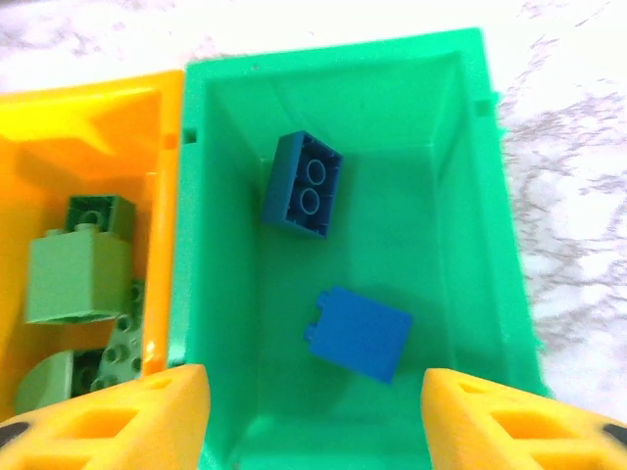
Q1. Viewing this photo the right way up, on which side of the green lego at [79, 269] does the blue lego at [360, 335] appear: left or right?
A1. right

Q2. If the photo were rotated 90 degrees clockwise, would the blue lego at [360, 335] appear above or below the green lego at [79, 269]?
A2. below

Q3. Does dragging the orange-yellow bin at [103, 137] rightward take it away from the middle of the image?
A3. no

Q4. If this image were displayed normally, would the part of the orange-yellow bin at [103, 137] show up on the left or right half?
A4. left

